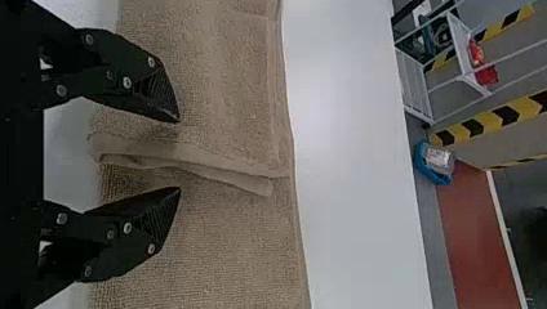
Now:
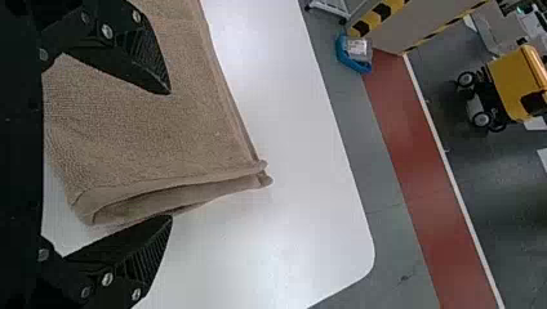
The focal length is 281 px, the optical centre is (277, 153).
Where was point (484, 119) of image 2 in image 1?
out of view
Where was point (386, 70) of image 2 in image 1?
[465, 184]
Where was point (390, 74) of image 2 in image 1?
[468, 190]
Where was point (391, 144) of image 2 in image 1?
[458, 276]
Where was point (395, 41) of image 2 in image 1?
[481, 159]
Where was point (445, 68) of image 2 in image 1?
[536, 194]
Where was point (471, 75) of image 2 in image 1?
out of view
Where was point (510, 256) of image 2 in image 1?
out of view
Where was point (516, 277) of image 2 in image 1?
out of view
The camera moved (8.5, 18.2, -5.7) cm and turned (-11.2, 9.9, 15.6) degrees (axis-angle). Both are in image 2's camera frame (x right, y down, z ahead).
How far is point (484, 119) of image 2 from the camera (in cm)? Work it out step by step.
Same point in image 1: out of view, so can't triangulate
Estimated depth: about 324.2 cm
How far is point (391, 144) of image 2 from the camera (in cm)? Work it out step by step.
Same point in image 1: (458, 276)
Lens distortion: small
Without the rotation = (458, 276) rotated by (11.2, -9.9, -15.6) degrees = (405, 169)
Parallax in y = 169 - 144 = 25 px
Pixels from centre = 169 - 153 = 16 px
Depth = (focal length * move down - pixels from centre * move ahead) / parallax = (281 * 18.2 - 16 * (-5.7)) / 25 = (5114.2 - (-91.2)) / 25 = 5205.4 / 25 = 208.2 cm
